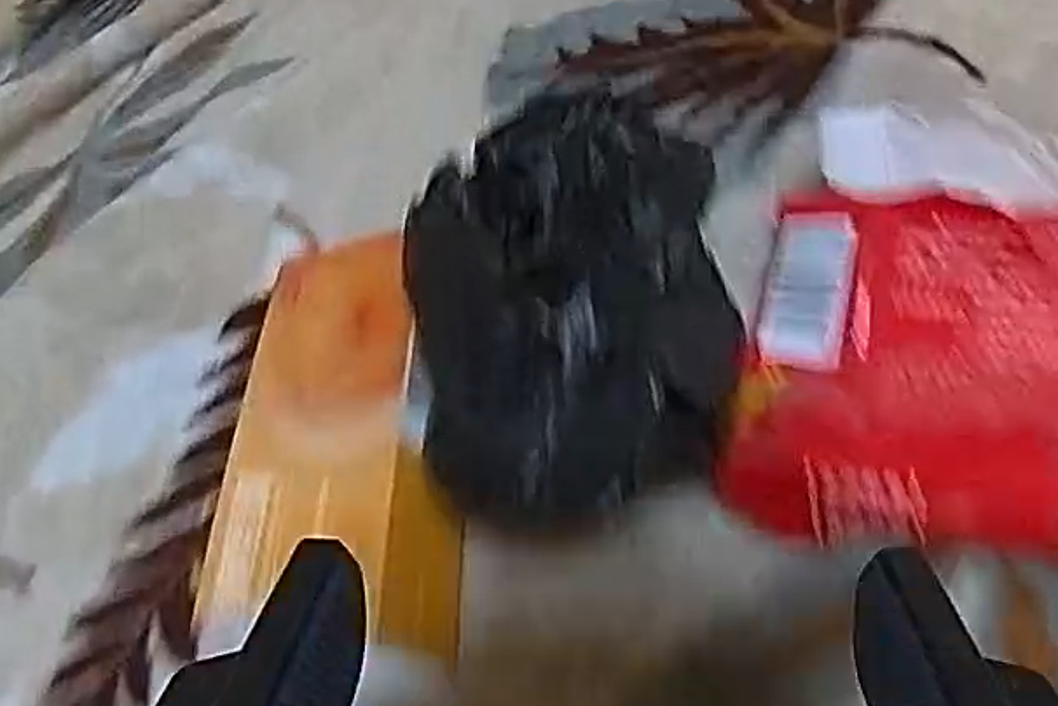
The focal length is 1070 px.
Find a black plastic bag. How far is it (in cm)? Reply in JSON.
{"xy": [571, 304], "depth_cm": 19.2}
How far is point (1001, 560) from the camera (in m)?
0.181
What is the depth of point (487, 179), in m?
0.214
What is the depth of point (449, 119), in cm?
32.6
